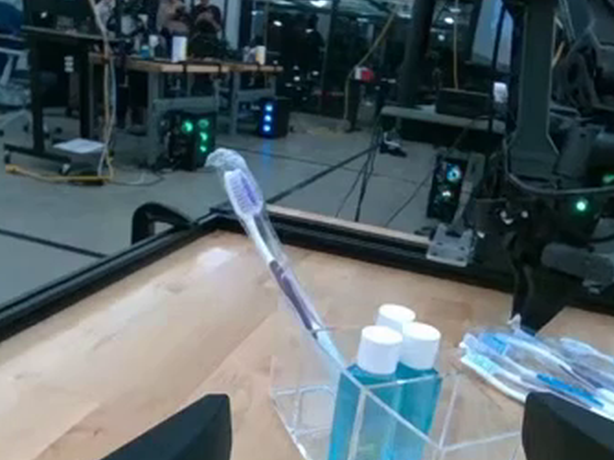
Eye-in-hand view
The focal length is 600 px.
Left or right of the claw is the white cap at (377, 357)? right
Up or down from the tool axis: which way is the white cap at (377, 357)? down
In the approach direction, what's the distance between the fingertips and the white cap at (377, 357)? roughly 20.2 centimetres
